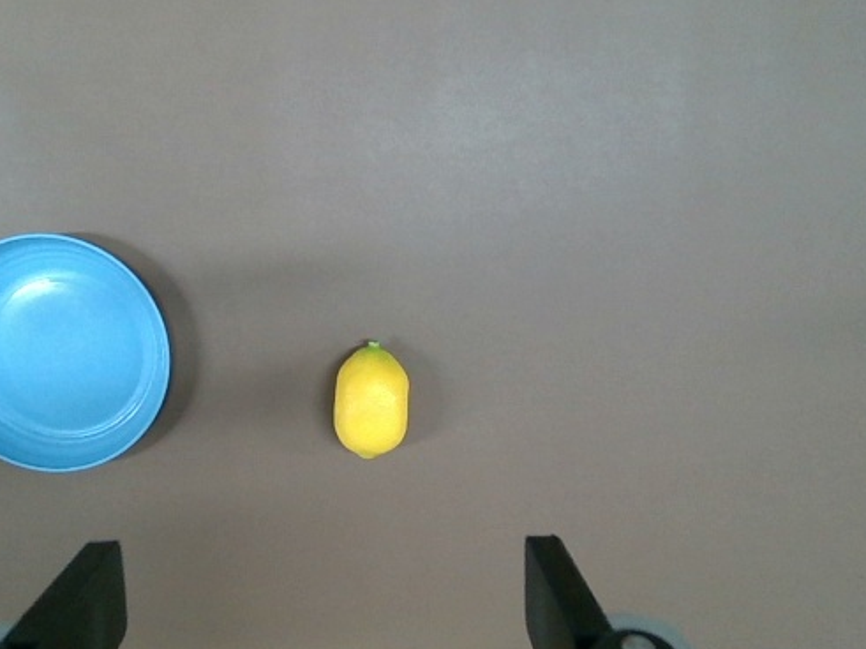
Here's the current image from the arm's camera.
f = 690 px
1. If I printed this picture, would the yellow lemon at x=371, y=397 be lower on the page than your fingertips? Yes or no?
No.
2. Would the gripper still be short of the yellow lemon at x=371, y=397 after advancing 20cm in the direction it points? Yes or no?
Yes.
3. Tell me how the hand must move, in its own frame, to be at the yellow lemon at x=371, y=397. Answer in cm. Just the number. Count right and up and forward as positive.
1.4, -5.6, 35.1
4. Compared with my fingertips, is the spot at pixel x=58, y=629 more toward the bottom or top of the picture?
Bottom.
